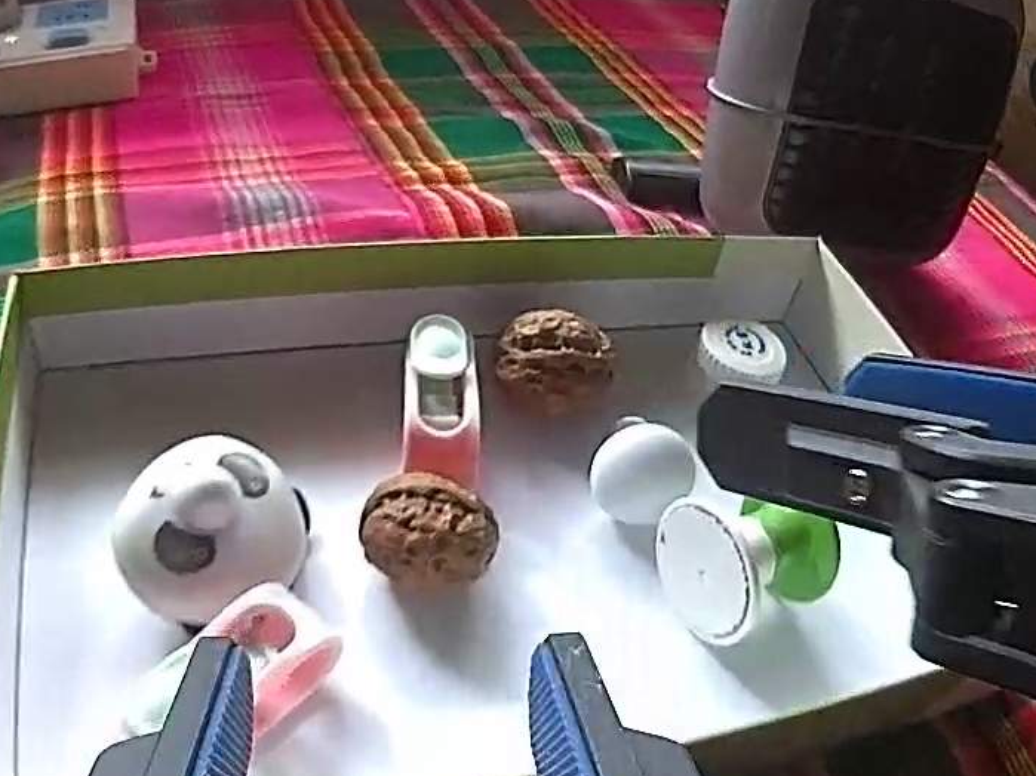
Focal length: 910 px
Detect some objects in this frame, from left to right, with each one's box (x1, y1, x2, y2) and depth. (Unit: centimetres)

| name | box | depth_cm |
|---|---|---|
| pink plastic clip | [126, 583, 344, 743] | 16.8 |
| brown walnut | [359, 472, 499, 583] | 18.9 |
| pink plastic clip | [400, 314, 480, 490] | 21.1 |
| brown walnut | [494, 308, 614, 416] | 22.8 |
| white ball | [588, 419, 697, 526] | 20.9 |

